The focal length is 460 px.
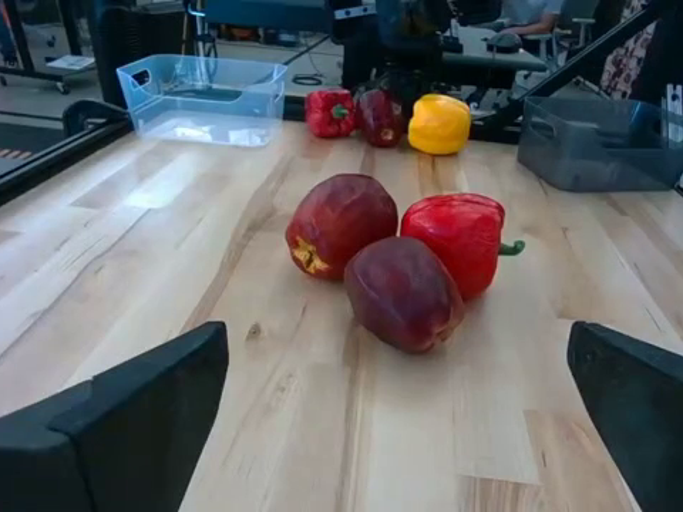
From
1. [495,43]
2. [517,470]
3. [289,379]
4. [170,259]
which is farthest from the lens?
[495,43]

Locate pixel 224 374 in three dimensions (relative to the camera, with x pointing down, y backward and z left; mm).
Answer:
(27, -105, 27)

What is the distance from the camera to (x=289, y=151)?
1.987 feet

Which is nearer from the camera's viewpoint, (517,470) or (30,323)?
(517,470)

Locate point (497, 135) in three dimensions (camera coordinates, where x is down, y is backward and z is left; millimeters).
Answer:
(-185, -701, -240)

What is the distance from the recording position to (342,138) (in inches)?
26.10

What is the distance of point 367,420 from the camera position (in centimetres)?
25.8

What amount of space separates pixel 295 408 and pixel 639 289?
0.31 metres

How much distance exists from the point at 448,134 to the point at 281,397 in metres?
0.44

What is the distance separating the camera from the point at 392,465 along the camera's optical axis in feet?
0.77

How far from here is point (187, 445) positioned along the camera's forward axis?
8.8cm

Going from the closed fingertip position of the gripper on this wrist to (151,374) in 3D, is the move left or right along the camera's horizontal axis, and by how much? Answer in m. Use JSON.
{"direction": "left", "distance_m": 0.046}

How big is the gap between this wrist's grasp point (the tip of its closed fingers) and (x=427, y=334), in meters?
0.17

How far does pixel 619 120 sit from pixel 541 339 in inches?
18.78

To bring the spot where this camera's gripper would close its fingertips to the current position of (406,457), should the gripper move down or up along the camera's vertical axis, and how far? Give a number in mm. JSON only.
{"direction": "down", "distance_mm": 86}

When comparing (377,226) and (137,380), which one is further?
(377,226)

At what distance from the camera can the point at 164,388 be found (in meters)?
0.08

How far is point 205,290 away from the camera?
35.0 cm

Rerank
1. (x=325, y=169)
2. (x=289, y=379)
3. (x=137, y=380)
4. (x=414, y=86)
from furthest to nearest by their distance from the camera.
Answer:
(x=414, y=86) > (x=325, y=169) > (x=289, y=379) > (x=137, y=380)

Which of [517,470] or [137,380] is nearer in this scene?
[137,380]

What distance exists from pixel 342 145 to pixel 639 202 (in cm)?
38.2

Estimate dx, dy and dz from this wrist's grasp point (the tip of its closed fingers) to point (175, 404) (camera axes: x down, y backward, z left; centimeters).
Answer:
(0.7, 2.5, 4.4)

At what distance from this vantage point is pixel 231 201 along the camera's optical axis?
0.48 meters

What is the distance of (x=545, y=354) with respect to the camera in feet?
1.01

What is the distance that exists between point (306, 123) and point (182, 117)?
0.19m

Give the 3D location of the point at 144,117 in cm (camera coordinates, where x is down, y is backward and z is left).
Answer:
(-18.1, -60.9, 25.6)

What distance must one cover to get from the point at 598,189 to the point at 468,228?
33.6cm
